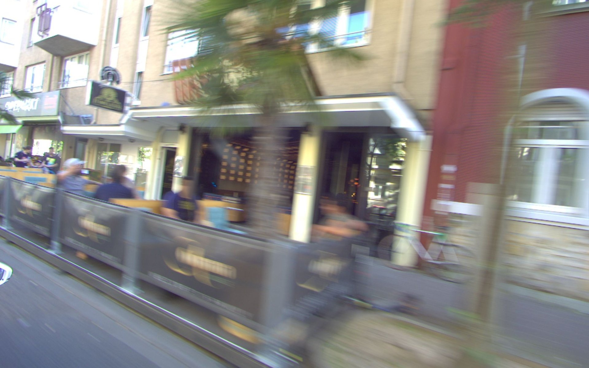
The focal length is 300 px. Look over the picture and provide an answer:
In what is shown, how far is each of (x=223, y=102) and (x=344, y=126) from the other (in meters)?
4.47

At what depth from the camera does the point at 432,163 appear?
6210 millimetres

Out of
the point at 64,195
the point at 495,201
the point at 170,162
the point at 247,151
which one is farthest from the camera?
the point at 247,151

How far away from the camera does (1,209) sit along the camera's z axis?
561 centimetres

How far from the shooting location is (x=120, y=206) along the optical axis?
3.82 meters

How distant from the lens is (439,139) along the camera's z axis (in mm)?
6150

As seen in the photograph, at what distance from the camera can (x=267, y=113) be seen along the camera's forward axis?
8.45 ft

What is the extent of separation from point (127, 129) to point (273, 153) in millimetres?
9289

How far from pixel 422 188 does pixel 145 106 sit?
1037 centimetres

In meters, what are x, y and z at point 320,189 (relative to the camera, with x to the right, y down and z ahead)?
(0.63, -0.08, 7.75)

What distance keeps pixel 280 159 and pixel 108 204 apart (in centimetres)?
267

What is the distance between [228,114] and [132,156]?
10.4 metres

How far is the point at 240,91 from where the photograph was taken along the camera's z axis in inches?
98.5

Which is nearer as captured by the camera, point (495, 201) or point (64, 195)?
point (495, 201)

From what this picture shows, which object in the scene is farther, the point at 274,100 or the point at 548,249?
the point at 548,249

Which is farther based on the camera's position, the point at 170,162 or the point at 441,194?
the point at 170,162

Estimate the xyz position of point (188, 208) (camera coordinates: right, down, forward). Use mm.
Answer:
(-1509, 219, 4266)

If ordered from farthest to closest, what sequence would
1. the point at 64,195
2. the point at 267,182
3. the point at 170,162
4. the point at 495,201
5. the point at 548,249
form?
the point at 170,162
the point at 548,249
the point at 64,195
the point at 267,182
the point at 495,201

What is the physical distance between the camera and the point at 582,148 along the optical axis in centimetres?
525

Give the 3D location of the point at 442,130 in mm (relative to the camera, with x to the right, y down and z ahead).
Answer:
(2980, -1199, 6147)

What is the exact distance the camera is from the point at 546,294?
5.13 m

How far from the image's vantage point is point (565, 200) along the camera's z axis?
18.8 ft

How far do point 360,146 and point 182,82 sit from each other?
662cm
